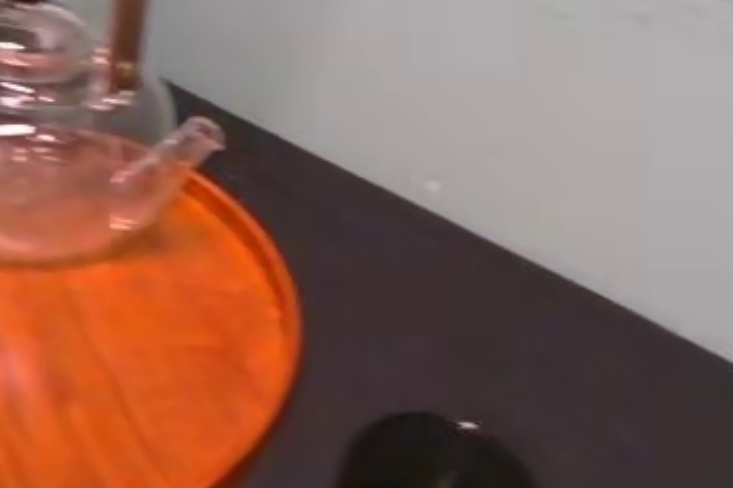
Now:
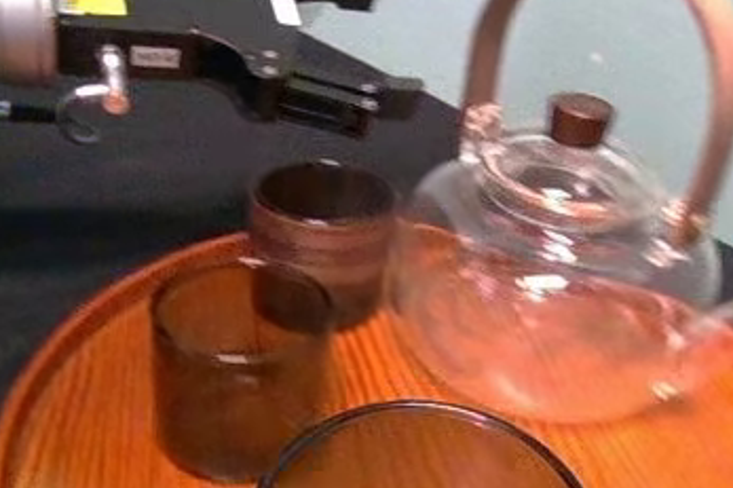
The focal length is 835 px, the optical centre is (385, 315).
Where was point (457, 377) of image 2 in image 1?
out of view
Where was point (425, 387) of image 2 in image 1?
out of view
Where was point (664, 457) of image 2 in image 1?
[134, 283]
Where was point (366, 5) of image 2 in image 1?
out of view
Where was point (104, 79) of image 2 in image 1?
out of view
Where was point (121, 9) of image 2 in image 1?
out of view
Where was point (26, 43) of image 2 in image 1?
out of view
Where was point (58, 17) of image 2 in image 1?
out of view
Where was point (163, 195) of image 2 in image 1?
out of view
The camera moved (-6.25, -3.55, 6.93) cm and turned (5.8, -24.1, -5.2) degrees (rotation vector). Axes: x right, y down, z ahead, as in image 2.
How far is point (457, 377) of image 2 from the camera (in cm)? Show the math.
In image 1: out of view, so can't triangulate
Depth by eye: about 35.6 cm
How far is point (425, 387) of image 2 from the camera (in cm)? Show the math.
In image 1: out of view, so can't triangulate
Depth by eye: about 36.8 cm
